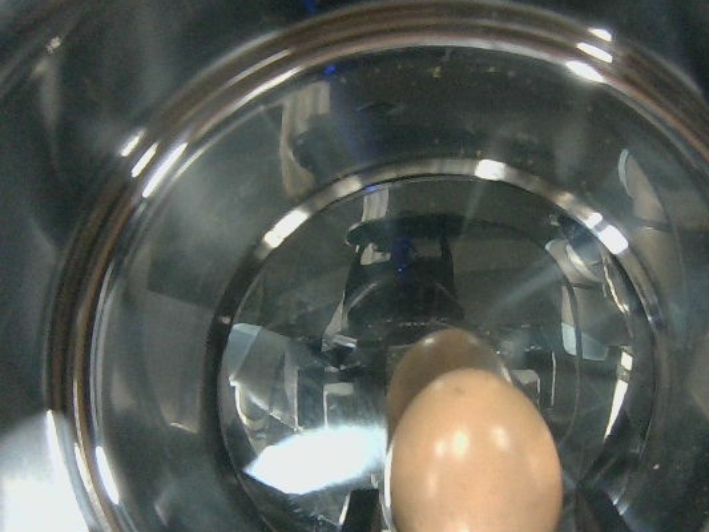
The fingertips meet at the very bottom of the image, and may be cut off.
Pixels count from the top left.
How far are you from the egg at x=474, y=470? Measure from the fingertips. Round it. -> My estimate: 3 cm.
